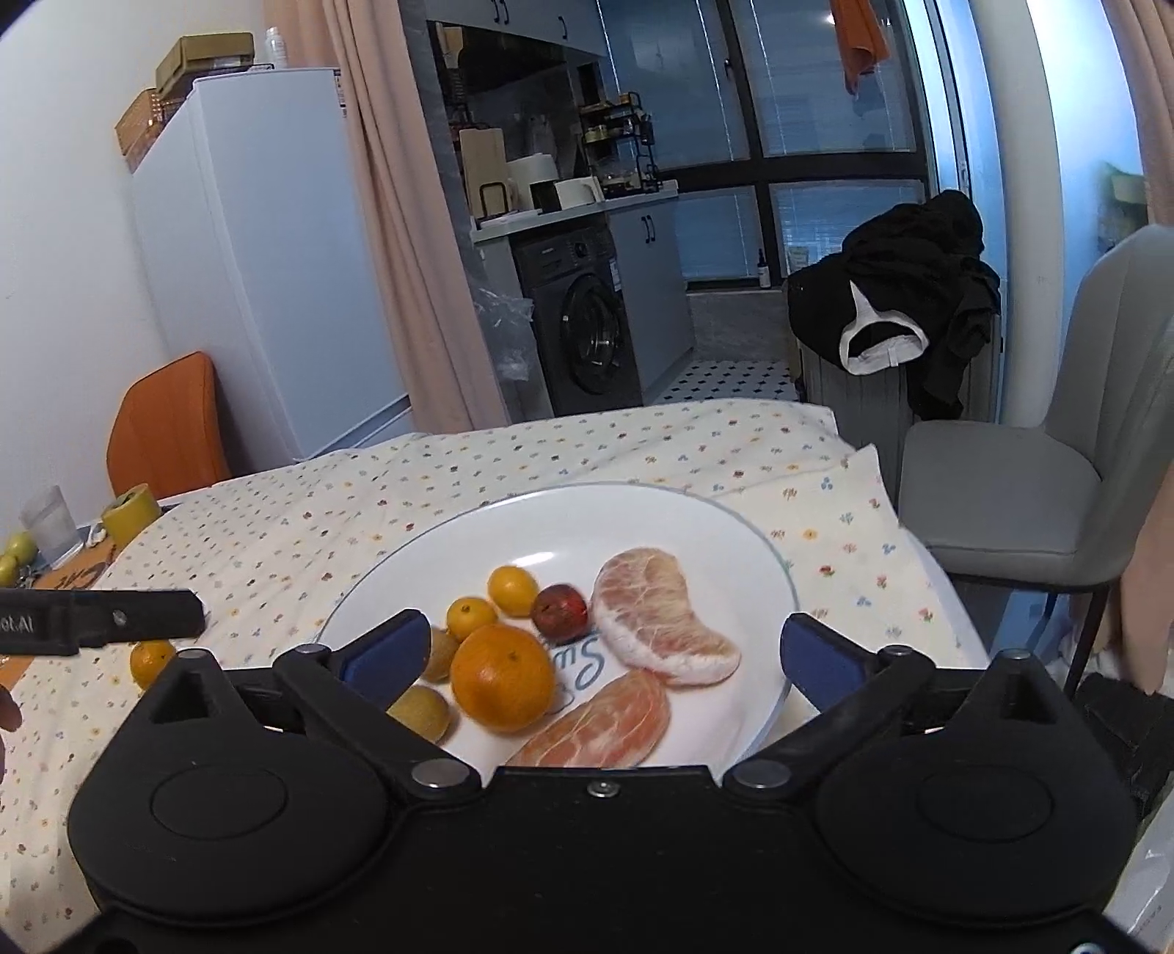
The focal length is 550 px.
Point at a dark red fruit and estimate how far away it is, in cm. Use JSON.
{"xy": [560, 611], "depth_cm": 22.7}
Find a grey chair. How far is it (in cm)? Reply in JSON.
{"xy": [1043, 470], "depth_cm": 73.1}
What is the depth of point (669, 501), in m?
0.27
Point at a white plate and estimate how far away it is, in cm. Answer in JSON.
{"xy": [704, 520], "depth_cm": 25.1}
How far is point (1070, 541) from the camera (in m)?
0.59
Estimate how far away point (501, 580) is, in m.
0.26
